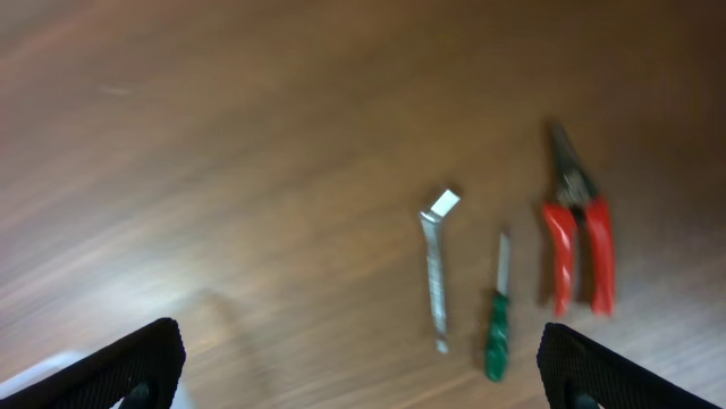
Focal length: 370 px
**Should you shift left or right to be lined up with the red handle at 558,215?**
Right, no doubt.

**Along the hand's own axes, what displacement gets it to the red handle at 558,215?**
It's 16.9 centimeters to the right, 6.9 centimeters down and 21.1 centimeters forward in the gripper's frame.

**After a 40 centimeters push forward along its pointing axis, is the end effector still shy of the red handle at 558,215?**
no

